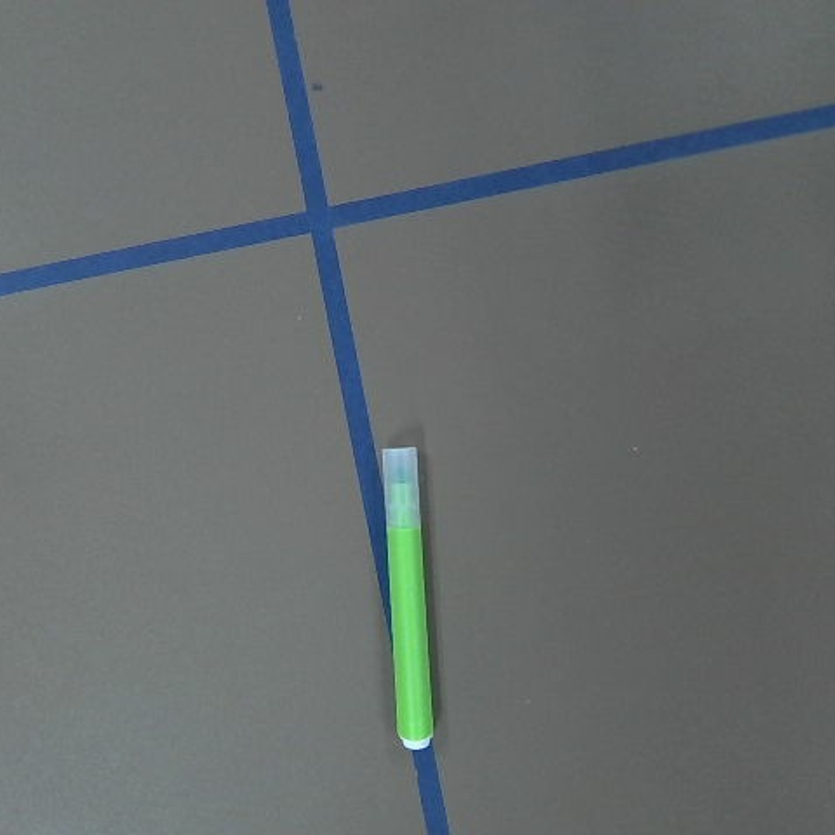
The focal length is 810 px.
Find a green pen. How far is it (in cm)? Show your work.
Pixel: (400, 461)
Edges: (398, 450), (416, 748)
Size in the image = √((416 - 398)² + (748 - 450)²) = 299 px
True size ≈ 13.3 cm
Depth = focal length · true size / size in the image = 810 · 13.3 / 299 = 36.0 cm
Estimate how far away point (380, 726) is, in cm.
37.5
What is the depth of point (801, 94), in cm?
36.1
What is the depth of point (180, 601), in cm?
37.7
